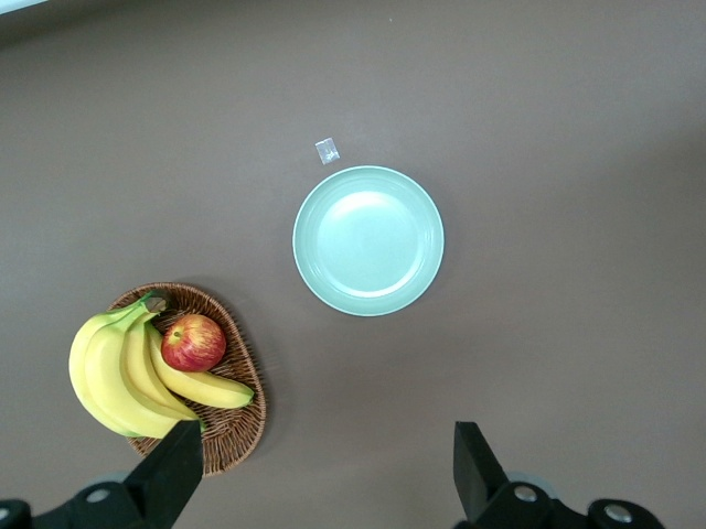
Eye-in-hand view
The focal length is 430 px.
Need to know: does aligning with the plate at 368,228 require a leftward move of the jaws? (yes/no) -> no
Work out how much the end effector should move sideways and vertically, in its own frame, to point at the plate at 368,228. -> right: 2.6 centimetres / up: 8.0 centimetres
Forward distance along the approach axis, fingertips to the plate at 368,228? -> roughly 42.4 centimetres
